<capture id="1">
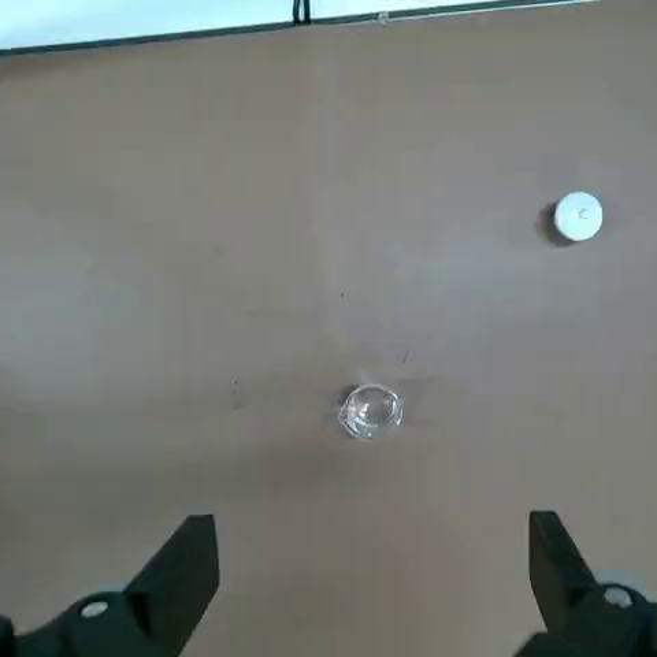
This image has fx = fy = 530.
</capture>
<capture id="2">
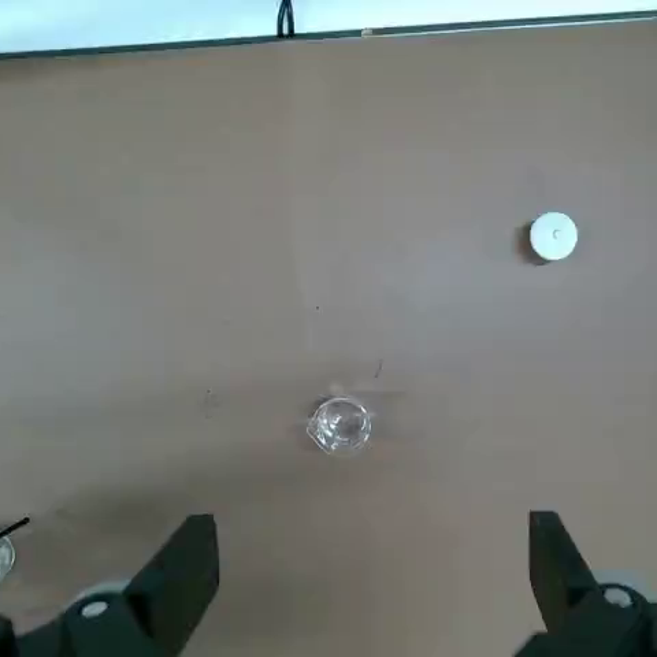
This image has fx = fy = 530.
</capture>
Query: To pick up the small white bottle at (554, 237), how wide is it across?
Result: 0.054 m
